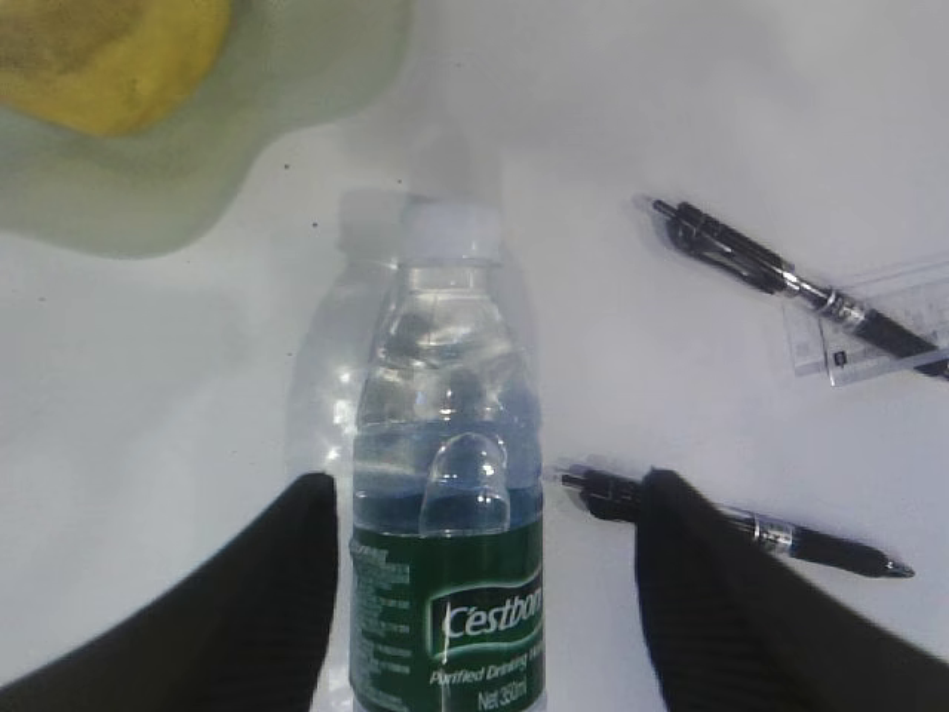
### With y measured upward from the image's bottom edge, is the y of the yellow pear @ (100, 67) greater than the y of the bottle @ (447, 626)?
Yes.

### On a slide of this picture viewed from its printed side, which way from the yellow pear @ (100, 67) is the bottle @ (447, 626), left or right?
Right.

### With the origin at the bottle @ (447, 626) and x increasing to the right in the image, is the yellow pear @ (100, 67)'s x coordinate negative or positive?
Negative.

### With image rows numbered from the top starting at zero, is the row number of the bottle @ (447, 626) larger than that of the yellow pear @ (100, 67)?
Yes.

